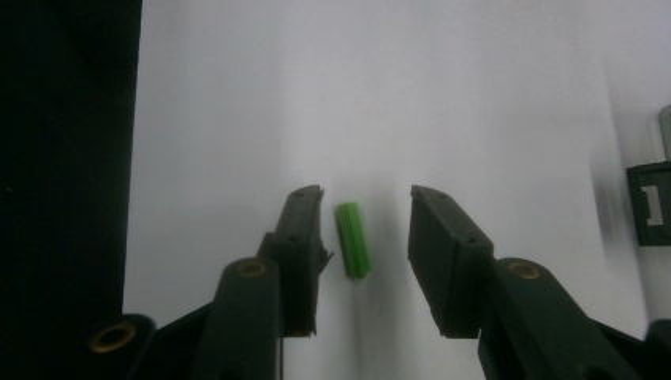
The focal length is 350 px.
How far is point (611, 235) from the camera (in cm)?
12.1
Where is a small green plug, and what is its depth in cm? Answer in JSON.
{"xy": [353, 239], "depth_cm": 11.5}
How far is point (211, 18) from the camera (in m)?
0.13
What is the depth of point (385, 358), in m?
0.11
